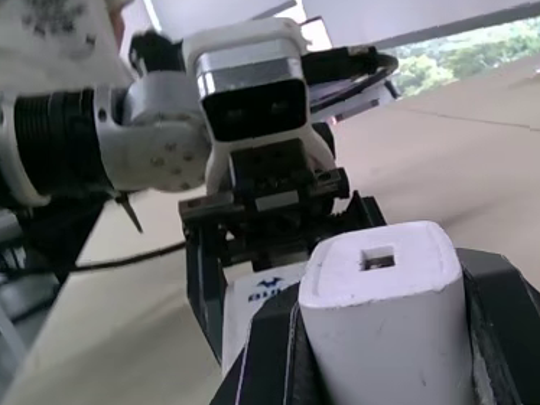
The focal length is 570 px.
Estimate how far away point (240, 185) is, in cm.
24.9
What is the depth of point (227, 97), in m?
0.216
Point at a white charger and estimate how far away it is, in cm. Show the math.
Position in the image: (392, 349)
Edge pixels: (331, 400), (471, 377)
Apparent span = √((471 - 331)² + (400 - 377)²) = 142 px
Physical span ≈ 1.9 cm
Distance = focal length · physical span / apparent span = 570 · 1.9 / 142 = 7.6 cm
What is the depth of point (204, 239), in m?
0.237
